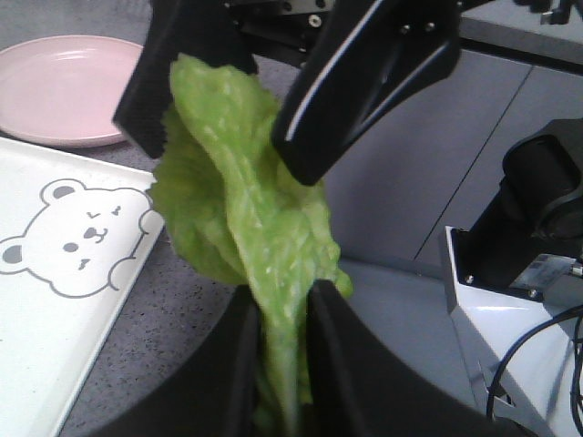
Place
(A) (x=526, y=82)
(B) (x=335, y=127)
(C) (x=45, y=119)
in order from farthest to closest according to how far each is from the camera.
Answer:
(A) (x=526, y=82) → (C) (x=45, y=119) → (B) (x=335, y=127)

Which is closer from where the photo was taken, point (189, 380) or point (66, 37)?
point (189, 380)

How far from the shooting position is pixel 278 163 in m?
0.135

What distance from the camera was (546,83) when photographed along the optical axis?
0.931m

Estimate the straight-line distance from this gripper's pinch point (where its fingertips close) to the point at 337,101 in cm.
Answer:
6.0

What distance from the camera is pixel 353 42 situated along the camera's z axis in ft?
0.399

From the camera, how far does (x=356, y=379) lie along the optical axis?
0.073m

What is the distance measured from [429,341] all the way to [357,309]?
212 mm

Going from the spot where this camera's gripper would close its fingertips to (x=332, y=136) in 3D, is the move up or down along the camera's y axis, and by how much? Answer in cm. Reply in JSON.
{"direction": "up", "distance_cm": 4.8}

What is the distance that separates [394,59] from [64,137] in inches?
15.03

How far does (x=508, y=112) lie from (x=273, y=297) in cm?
104.4

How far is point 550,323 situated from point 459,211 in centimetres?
78.7

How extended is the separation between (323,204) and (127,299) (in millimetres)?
237

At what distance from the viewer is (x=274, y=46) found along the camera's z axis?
0.200m

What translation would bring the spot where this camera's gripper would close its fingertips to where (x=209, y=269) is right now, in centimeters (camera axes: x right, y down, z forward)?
(-2.1, -1.0, 1.0)

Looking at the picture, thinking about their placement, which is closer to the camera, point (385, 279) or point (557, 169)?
point (557, 169)

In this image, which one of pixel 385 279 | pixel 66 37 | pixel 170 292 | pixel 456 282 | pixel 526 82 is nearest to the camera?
pixel 170 292

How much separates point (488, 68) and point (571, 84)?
16.8cm

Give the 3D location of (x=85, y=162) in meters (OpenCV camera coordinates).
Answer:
(-0.175, -0.033, 0.406)

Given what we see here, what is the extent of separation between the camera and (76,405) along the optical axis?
0.276 metres

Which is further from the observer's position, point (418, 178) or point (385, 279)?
point (385, 279)

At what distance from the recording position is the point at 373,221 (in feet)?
4.279

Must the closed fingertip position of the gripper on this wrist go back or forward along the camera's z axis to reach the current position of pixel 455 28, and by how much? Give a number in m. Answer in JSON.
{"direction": "forward", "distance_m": 0.023}

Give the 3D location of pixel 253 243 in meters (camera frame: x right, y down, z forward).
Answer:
(-0.006, 0.011, 0.108)

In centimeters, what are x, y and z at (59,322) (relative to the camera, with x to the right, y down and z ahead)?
(-15.0, 8.4, 30.8)

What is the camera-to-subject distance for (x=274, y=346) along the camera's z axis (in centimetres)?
9.7

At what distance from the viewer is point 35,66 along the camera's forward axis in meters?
0.504
